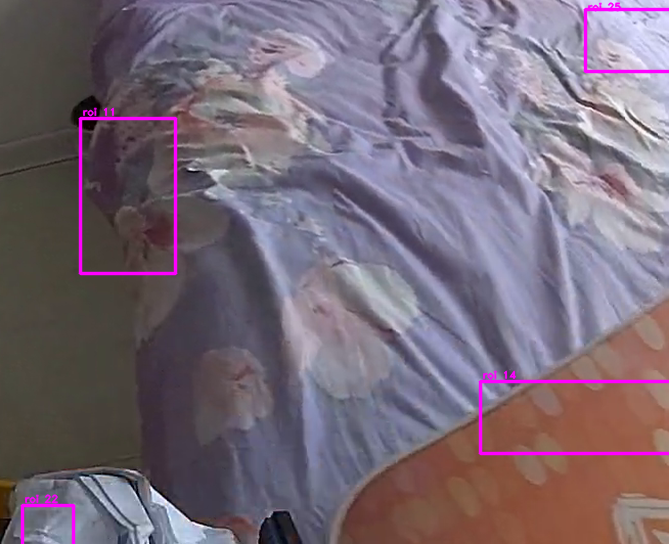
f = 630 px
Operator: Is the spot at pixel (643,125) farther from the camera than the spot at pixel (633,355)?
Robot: Yep
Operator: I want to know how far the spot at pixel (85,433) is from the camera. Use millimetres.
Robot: Approx. 934 mm
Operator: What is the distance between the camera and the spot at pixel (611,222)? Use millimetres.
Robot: Approx. 699 mm
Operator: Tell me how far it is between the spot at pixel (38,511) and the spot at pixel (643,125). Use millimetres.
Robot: Approx. 950 mm
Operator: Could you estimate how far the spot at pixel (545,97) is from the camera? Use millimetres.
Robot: Approx. 843 mm
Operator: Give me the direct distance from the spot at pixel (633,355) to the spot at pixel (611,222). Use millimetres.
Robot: Approx. 534 mm
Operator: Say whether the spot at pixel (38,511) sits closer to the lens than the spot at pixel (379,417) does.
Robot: Yep
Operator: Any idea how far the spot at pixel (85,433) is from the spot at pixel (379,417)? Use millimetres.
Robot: Approx. 664 mm
